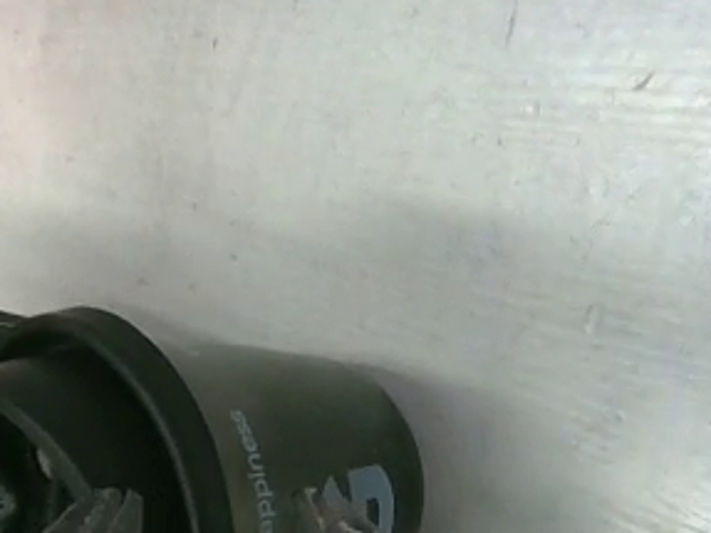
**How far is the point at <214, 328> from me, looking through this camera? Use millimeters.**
around 299 millimeters

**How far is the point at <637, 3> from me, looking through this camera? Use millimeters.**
around 222 millimeters

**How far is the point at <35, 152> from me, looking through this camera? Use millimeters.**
around 358 millimeters

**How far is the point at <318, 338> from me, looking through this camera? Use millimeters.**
around 274 millimeters

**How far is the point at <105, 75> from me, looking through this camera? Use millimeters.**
around 333 millimeters

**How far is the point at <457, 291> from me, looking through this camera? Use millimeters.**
around 247 millimeters

